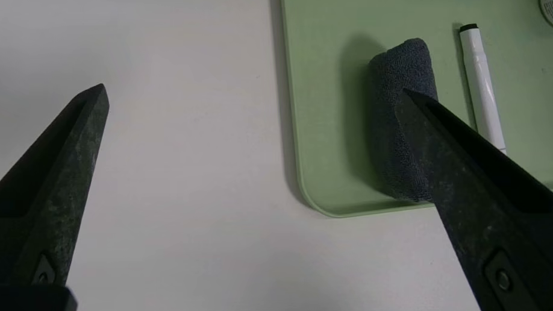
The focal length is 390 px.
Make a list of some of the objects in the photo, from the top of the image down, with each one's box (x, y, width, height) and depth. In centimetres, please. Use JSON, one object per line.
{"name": "white marker", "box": [459, 24, 48, 130], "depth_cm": 34.4}
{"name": "dark gray cloth", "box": [367, 39, 70, 162], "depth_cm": 29.3}

